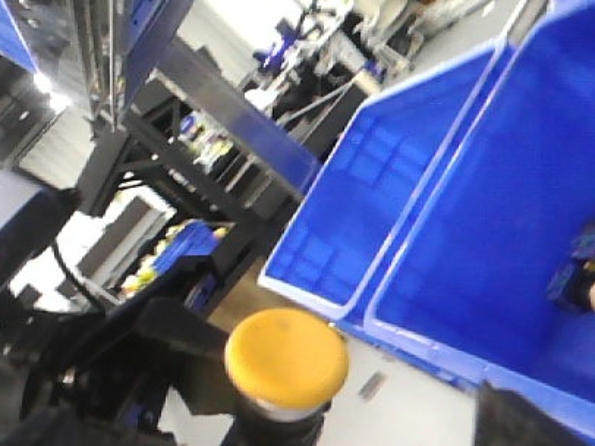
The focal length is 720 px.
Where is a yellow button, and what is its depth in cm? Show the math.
Pixel: (286, 358)
Opposite edges: (229, 337), (345, 378)
Apparent span = √((345 - 229)² + (378 - 337)²) = 123 px
True span ≈ 3.9 cm
Depth = focal length × true span / apparent span = 720 × 3.9 / 123 = 22.8 cm
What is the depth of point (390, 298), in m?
0.63
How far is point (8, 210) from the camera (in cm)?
26.6
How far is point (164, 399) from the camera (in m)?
0.29
